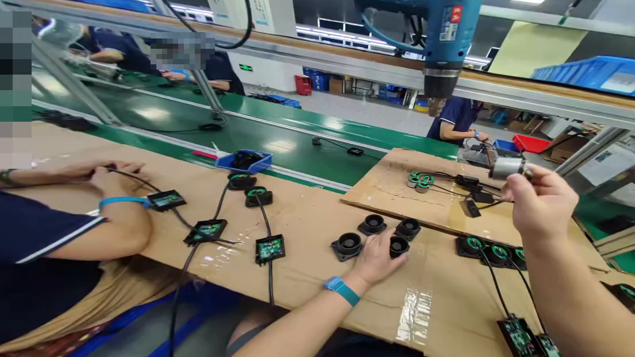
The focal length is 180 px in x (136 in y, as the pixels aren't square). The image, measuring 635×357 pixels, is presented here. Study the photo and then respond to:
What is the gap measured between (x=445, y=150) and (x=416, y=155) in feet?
1.267

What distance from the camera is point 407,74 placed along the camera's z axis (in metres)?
0.359

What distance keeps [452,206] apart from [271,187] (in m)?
0.629

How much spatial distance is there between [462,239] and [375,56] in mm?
621

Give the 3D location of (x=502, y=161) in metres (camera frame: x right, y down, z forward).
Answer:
(0.233, -0.030, 0.166)

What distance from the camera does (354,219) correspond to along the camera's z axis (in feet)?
1.803

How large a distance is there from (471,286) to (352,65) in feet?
2.354

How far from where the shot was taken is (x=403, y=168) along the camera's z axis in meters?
0.714

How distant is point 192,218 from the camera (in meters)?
0.639

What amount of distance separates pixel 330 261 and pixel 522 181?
1.485 ft

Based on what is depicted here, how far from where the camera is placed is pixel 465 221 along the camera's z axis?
430mm

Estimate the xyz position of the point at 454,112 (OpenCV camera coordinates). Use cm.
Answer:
(80.6, -56.0, 90.0)

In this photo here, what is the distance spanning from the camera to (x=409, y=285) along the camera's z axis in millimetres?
362

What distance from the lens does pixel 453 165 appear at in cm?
71.0

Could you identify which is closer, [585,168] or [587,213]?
[587,213]

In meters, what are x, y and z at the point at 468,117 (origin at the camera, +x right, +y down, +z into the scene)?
(0.938, -0.551, 0.918)

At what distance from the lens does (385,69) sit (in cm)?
37.4

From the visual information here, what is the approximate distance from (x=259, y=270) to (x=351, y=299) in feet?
0.733

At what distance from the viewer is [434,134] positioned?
1056 mm
